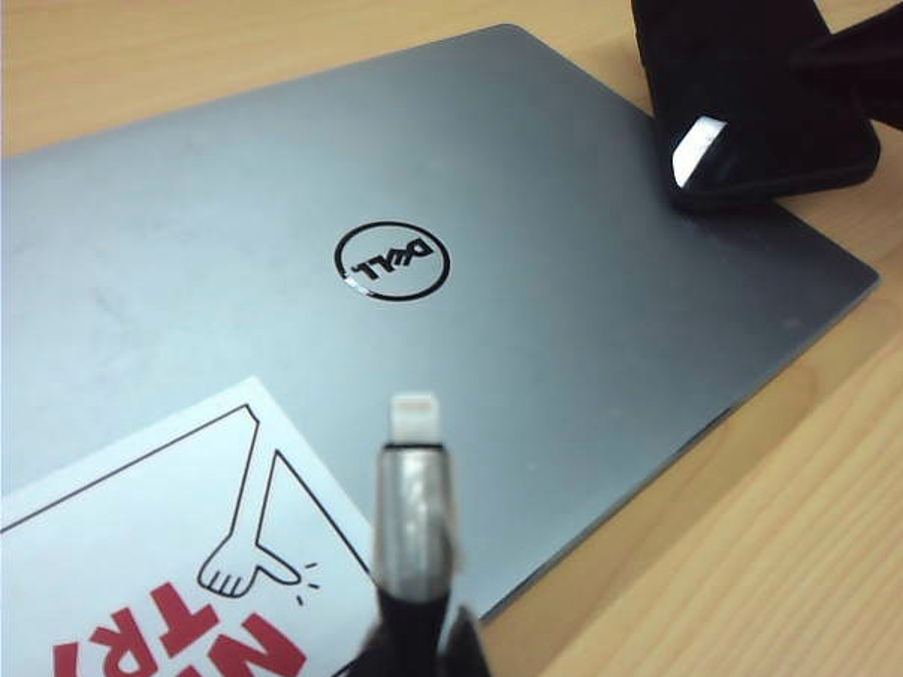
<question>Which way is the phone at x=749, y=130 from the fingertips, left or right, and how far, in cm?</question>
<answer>11.7 to the right</answer>
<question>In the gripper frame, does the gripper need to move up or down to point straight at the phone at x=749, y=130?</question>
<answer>up</answer>
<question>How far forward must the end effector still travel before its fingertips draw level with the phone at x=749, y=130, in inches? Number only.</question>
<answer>9.3</answer>
